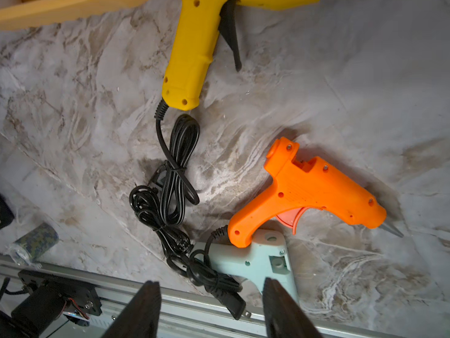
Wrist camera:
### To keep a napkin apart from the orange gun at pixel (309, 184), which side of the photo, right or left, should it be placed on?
left

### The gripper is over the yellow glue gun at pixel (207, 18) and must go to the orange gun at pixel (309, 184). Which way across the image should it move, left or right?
right

